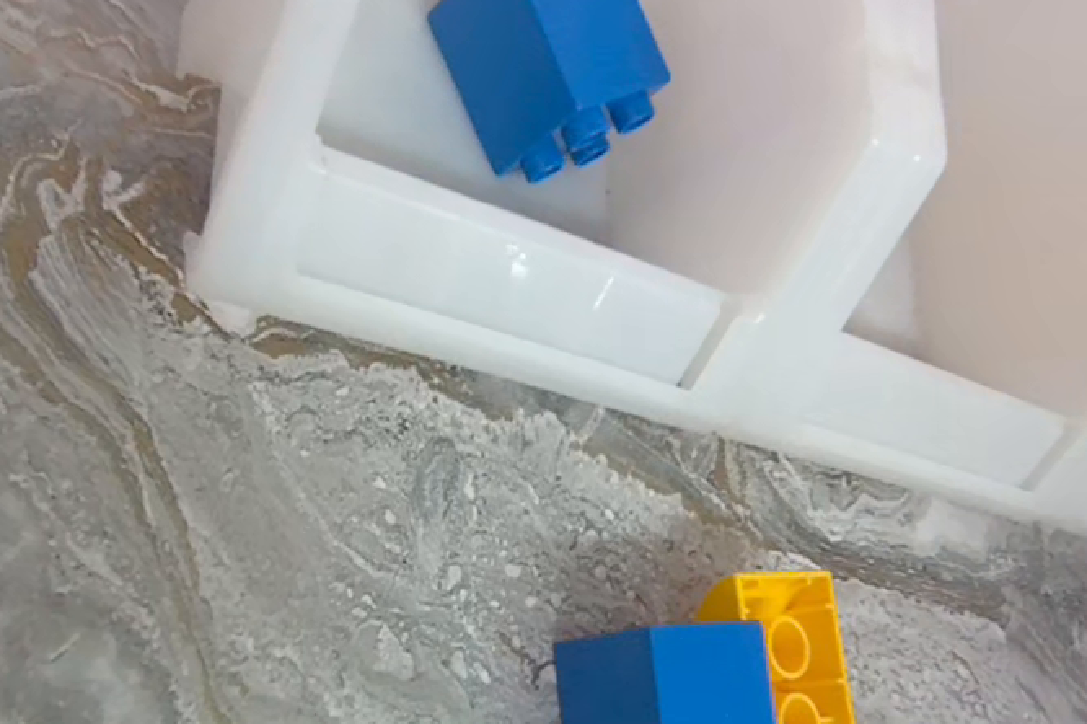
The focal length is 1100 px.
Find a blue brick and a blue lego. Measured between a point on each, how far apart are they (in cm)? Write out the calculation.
Blue brick: pixel (667, 693), depth ≈ 21.3 cm
Blue lego: pixel (558, 69), depth ≈ 22.8 cm
Difference in the image plane ≈ 12.0 cm
Depth difference = 22.8 - 21.3 = 1.5 cm
Straight-line distance = sqrt(difference in the image plane^2 + depth difference^2) = sqrt(12.0^2 + 1.5^2) = 12.1 cm
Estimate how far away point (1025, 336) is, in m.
0.304
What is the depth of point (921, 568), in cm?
31.5
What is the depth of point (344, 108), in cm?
23.6
